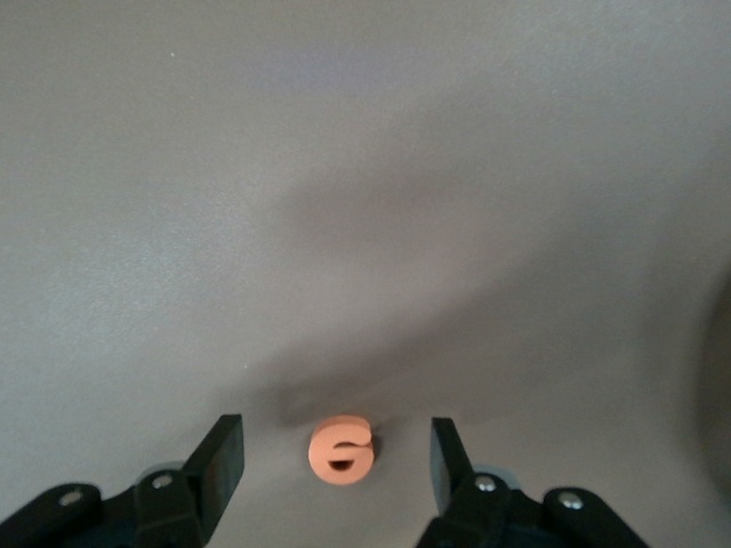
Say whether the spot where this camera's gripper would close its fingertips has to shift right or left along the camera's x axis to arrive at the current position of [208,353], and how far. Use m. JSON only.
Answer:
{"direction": "left", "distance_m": 0.052}

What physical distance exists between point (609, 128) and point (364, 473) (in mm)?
162

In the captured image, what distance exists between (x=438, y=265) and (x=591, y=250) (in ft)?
0.20

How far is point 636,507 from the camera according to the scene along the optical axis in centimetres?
18.6

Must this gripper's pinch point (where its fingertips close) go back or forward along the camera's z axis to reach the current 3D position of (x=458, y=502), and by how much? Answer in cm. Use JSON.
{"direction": "back", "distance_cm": 6.0}

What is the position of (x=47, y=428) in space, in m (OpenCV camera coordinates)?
(-0.129, 0.062, 0.176)

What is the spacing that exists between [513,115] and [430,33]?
0.141 ft

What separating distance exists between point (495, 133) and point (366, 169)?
0.05m

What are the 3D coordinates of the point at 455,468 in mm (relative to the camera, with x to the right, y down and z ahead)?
(24, 53, 120)

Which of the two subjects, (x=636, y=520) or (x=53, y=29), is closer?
(x=53, y=29)

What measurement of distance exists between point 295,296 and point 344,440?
0.06m

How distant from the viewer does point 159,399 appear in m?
0.17

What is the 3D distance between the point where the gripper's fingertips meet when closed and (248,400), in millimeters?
40

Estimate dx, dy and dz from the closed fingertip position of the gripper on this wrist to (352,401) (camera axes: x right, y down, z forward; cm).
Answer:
(0.4, -0.9, 1.3)

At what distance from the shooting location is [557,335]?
0.576ft

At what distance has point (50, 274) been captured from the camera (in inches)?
6.63

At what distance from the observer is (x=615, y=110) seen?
16.5 cm

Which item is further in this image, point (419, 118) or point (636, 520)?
point (636, 520)

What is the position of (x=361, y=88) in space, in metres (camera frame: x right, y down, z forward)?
(-0.003, -0.069, 0.162)

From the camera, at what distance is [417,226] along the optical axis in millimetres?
169

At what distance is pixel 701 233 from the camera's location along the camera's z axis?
0.564ft

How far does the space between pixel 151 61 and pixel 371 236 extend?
10.3 centimetres

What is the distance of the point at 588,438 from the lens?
18.2cm

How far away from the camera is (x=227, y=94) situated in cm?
16.2
